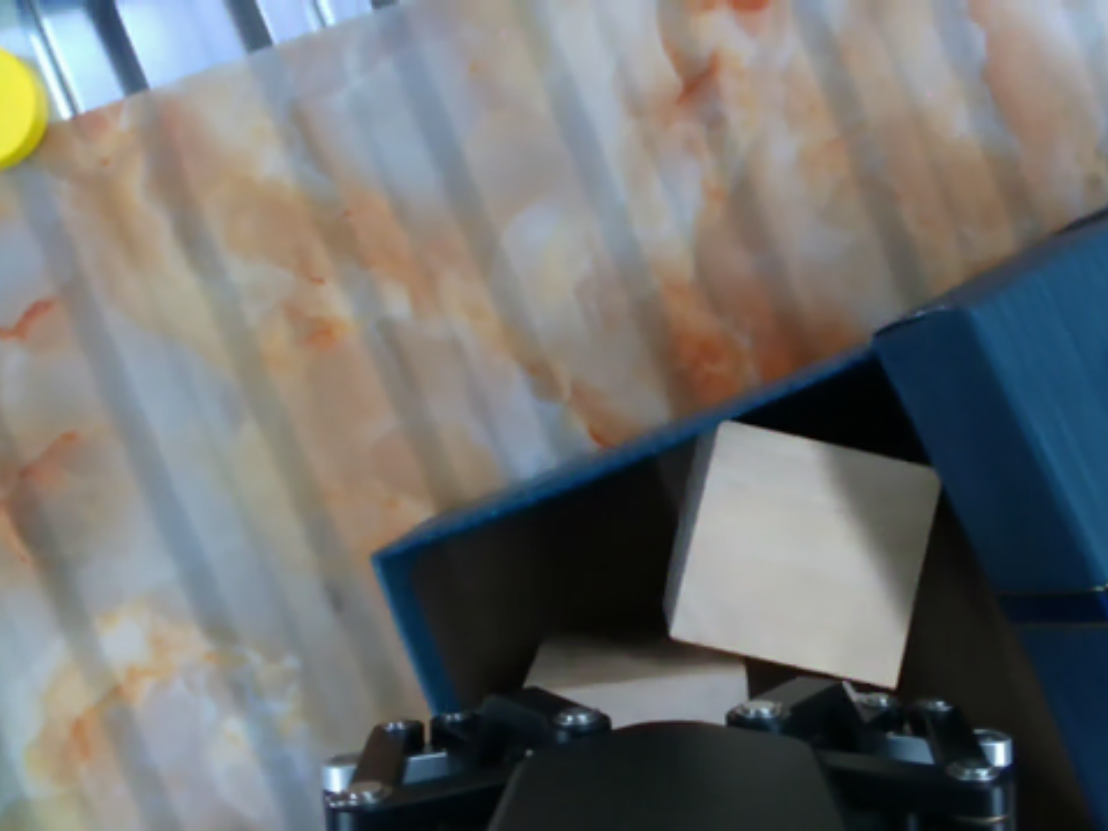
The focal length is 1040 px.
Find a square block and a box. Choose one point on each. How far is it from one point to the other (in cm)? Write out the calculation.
Square block: at (809, 511), depth ≈ 26.8 cm
Box: at (1079, 442), depth ≈ 23.8 cm
Offset in the image plane ≈ 6.0 cm
Depth offset = 26.8 - 23.8 = 3.0 cm
Total distance = √(offset in the image plane² + depth offset²) = √(6.0² + 3.0²) = 6.7 cm
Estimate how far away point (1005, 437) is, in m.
0.235
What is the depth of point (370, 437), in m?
0.323
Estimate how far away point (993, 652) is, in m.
0.332
